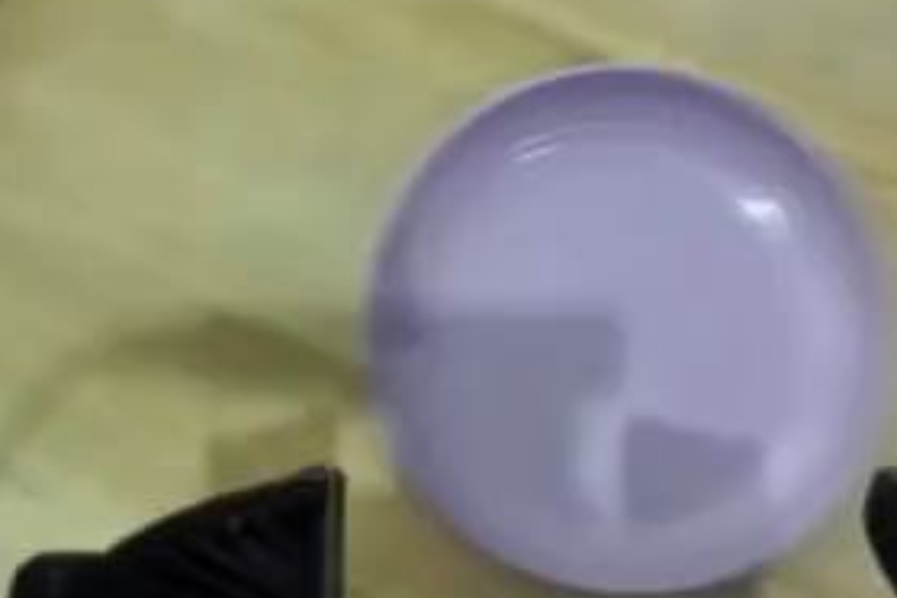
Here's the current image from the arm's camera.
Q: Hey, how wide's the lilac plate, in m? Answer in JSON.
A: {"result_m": 0.179}
